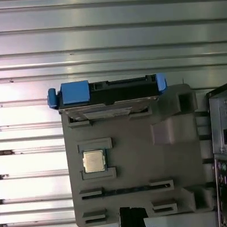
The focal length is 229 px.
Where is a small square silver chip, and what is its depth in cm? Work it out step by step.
Location: (93, 161)
Endpoints: (93, 150), (95, 172)
Size in pixels = √((95 − 93)² + (172 − 150)²) = 22 px
Actual size ≈ 3.4 cm
Depth = focal length × actual size ÷ size in pixels = 229 × 3.4 ÷ 22 = 35.4 cm
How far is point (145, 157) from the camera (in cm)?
36.9
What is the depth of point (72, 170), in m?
0.364
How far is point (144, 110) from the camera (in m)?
0.342
